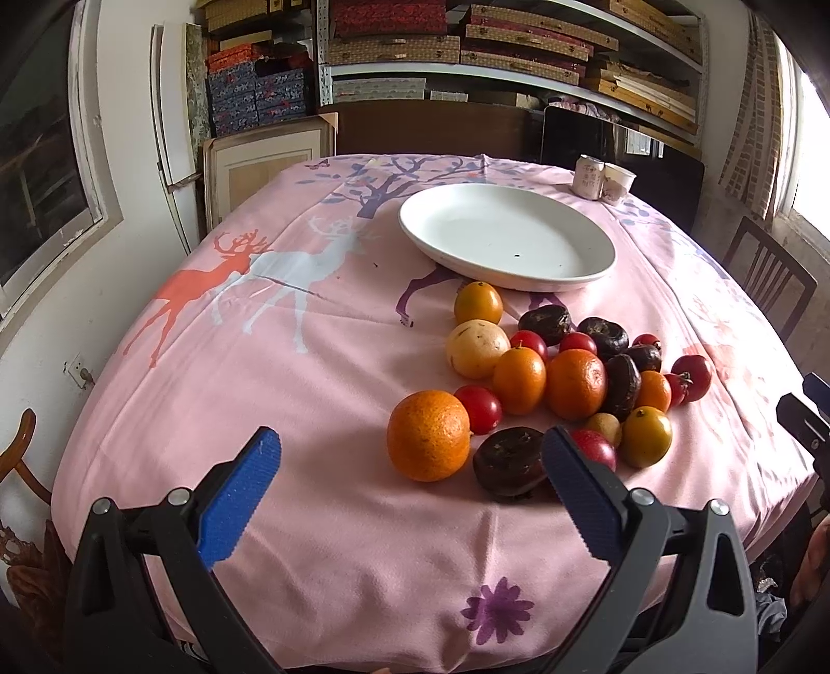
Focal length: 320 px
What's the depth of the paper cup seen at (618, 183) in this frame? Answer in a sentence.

From the viewpoint of this photo, the paper cup seen at (618, 183) is 50 centimeters away.

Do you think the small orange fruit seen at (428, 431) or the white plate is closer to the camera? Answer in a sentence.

Comparing how far the small orange fruit seen at (428, 431) and the white plate are from the camera, the nearer is the small orange fruit.

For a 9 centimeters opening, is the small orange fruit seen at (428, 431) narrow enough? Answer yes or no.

yes

